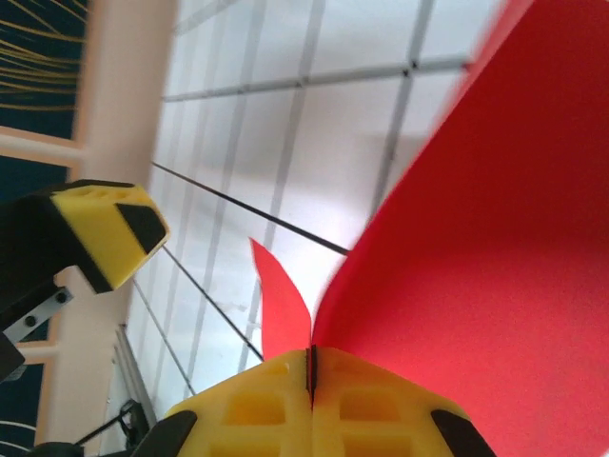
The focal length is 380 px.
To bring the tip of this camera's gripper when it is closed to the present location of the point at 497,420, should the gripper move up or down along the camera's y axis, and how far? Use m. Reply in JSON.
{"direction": "down", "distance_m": 0.035}

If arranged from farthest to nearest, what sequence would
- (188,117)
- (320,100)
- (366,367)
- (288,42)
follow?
(188,117) > (288,42) > (320,100) > (366,367)

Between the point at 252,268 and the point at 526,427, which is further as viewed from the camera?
the point at 252,268

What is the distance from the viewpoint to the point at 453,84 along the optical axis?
6.56 inches

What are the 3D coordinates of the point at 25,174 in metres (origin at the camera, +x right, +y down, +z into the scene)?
(-0.427, -0.089, 0.570)

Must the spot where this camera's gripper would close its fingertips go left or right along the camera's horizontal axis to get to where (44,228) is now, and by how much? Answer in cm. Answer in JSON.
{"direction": "left", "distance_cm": 14.0}

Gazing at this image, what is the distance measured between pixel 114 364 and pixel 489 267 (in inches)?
28.95

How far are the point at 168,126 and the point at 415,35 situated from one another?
44.5cm

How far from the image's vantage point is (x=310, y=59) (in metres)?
0.262

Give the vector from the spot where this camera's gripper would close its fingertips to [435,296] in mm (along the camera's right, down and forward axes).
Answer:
(54, -7, 67)

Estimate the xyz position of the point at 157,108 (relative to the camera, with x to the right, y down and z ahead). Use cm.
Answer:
(-24.3, -20.6, 61.9)

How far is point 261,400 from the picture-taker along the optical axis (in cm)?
7.0

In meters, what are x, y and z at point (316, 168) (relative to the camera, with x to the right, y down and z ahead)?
(0.008, -0.041, 0.244)

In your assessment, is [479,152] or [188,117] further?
[188,117]

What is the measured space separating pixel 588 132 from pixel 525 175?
0.022m

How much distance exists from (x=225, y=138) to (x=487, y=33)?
266 mm

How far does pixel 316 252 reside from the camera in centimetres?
23.6

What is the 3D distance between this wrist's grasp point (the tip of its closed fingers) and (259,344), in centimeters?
19.8

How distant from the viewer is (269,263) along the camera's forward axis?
0.921 feet

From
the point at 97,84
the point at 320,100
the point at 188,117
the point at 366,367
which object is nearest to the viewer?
the point at 366,367

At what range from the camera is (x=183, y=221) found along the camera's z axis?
17.88 inches

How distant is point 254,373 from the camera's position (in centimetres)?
7.7

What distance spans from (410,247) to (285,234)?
0.374 ft

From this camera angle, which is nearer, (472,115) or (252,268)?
(472,115)

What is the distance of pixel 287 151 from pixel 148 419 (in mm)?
425

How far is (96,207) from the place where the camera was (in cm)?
18.1

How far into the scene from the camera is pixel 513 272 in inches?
5.40
